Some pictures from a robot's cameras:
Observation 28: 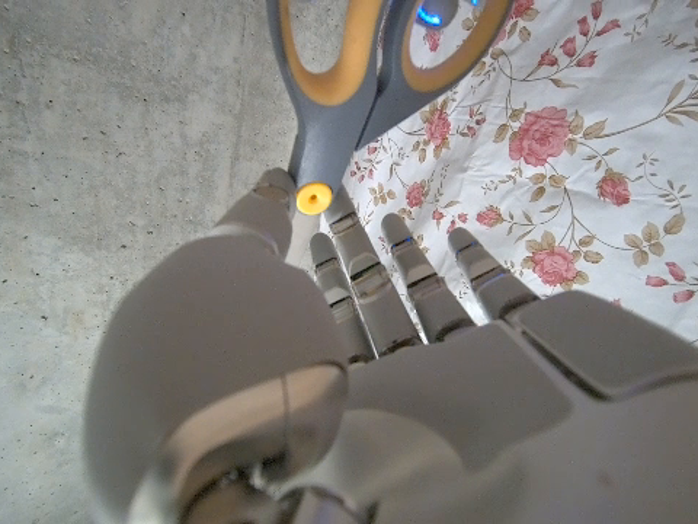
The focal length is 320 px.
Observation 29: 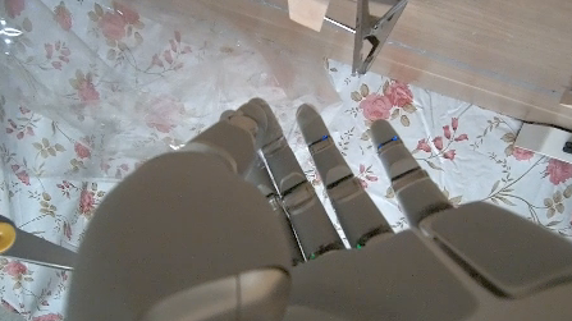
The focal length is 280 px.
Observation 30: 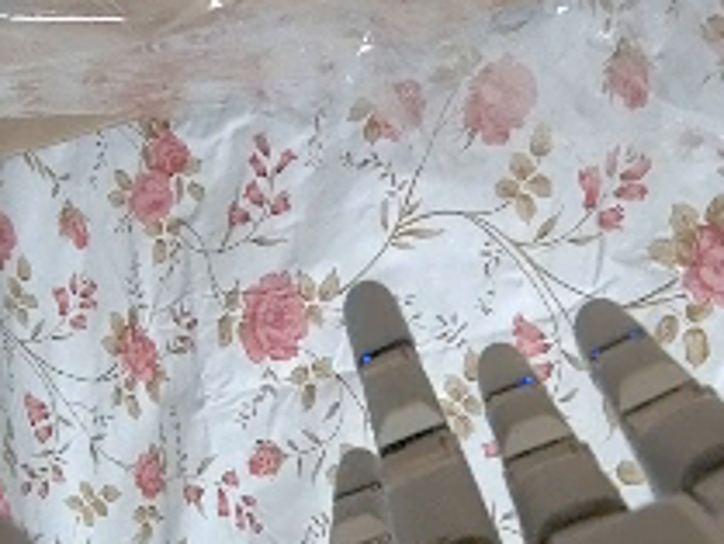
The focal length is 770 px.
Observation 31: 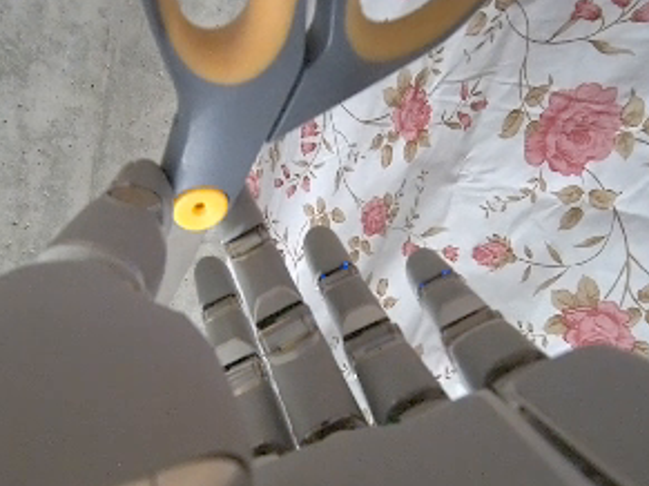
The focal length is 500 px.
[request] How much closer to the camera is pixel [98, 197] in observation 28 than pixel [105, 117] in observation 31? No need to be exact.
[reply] 121 mm.
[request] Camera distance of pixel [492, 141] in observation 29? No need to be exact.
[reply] 560 mm.
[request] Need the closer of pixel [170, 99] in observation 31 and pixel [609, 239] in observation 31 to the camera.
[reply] Pixel [609, 239] in observation 31.
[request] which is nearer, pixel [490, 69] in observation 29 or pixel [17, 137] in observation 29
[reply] Pixel [490, 69] in observation 29.
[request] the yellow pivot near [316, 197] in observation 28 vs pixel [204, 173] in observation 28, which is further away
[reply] Pixel [204, 173] in observation 28.
